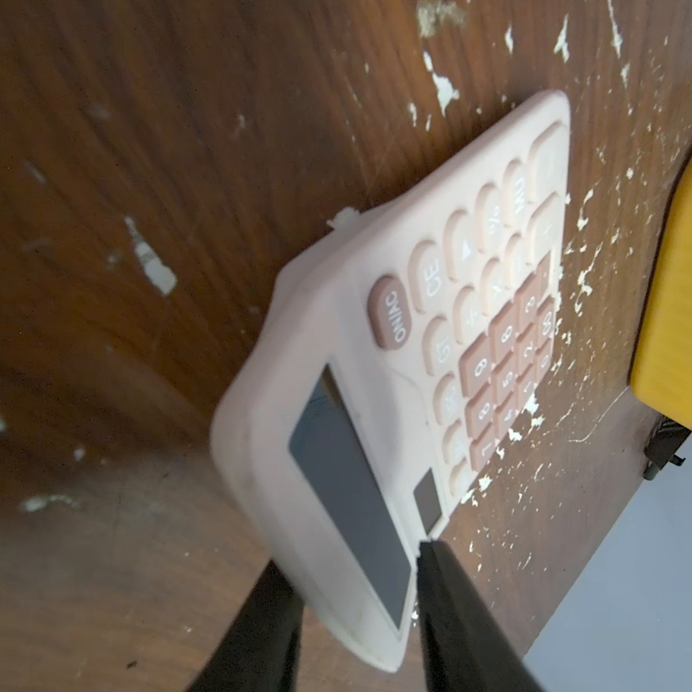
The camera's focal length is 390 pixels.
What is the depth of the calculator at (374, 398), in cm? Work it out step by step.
True size ~ 13.0 cm
Edge pixels: (285, 574), (527, 99)
Size in pixels = sqrt((527 - 285)**2 + (574 - 99)**2) = 533 px
Distance from the camera = focal length * true size / size in pixels = 390 * 13.0 / 533 = 9.5 cm
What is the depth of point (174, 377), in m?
0.087
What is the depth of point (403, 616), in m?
0.109
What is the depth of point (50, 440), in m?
0.076
